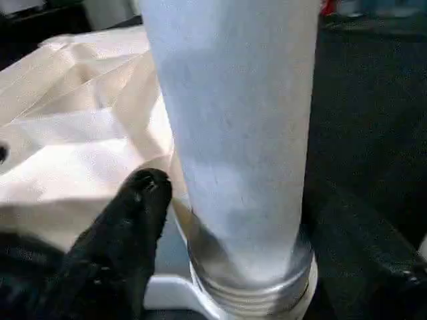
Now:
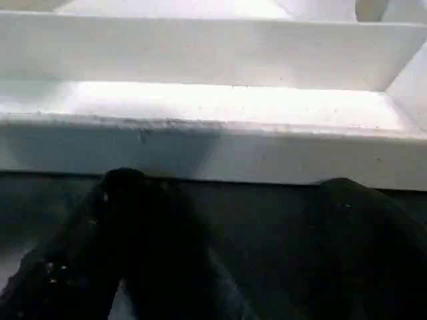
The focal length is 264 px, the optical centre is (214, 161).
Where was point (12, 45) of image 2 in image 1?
[7, 197]
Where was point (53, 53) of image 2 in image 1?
[34, 196]
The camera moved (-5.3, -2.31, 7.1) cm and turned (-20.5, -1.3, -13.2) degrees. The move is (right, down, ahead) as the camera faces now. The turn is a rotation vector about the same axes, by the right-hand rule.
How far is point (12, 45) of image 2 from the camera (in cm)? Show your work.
In image 1: (7, 197)
Lens distortion: small
Corrected for the turn = (7, 197) rotated by (20.5, 1.3, 13.2) degrees = (15, 52)
Disparity in y = 52 - 45 = 7 px, too small to triangulate
Estimated depth ~ 14.8 cm
